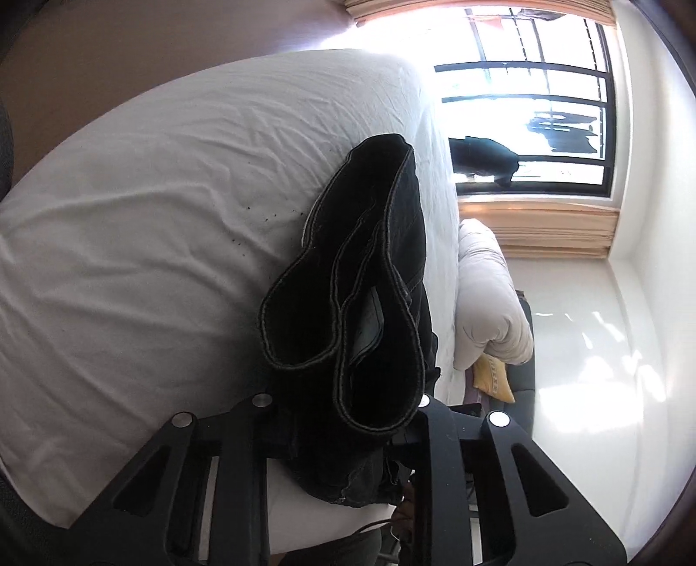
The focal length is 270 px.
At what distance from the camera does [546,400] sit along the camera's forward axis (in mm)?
1422

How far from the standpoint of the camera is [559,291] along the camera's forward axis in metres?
1.95

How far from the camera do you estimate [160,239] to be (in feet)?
0.24

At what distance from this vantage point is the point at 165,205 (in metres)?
0.07

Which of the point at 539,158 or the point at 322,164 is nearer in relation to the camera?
the point at 322,164

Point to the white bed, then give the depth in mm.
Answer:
[152, 227], 71 mm

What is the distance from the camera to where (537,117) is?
5.107ft

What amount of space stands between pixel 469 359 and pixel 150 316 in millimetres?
1358

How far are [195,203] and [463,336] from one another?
1244 millimetres

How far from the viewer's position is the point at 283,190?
0.13 metres

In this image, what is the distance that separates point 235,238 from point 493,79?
2.56 m

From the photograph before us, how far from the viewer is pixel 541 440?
48.72 inches

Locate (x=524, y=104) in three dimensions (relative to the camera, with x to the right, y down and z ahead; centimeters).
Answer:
(156.4, -156.5, 153.0)

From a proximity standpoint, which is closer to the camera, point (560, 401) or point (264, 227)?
point (264, 227)

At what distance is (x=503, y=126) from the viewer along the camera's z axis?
1.80 m

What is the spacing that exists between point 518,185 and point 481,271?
1498 millimetres

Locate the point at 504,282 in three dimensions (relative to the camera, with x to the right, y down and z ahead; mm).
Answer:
(792, -8, 1162)

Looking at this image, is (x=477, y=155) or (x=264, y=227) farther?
(x=477, y=155)
